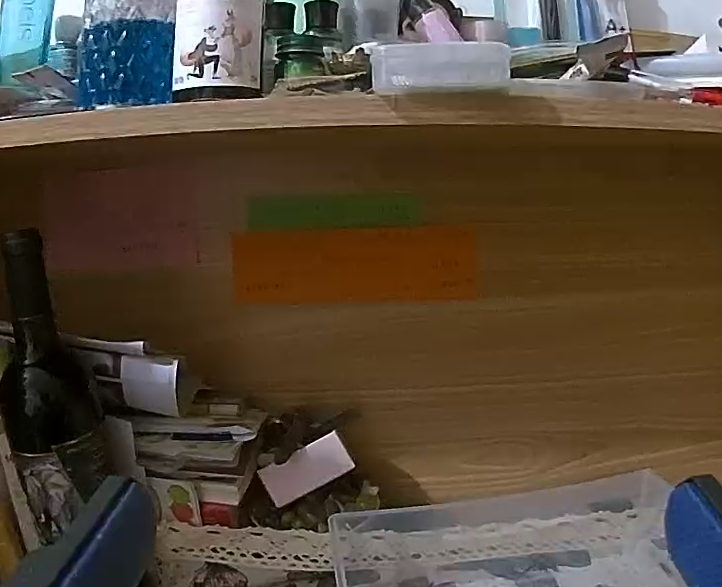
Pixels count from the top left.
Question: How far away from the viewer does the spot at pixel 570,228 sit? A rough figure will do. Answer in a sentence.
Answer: Its depth is about 50 cm.

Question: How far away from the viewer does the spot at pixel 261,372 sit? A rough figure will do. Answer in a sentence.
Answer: Its depth is about 52 cm.

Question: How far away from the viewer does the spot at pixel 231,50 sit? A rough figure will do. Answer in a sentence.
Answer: Its depth is about 30 cm.

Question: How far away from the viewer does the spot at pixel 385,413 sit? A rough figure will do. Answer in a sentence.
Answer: Its depth is about 53 cm.

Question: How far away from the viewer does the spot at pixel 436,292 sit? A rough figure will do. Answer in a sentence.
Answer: Its depth is about 51 cm.

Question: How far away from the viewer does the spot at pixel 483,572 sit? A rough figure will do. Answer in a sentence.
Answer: Its depth is about 44 cm.

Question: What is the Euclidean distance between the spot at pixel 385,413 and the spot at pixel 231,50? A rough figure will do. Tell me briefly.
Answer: approx 34 cm

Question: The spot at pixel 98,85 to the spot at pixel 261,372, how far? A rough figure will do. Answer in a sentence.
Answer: It comes to 29 cm.

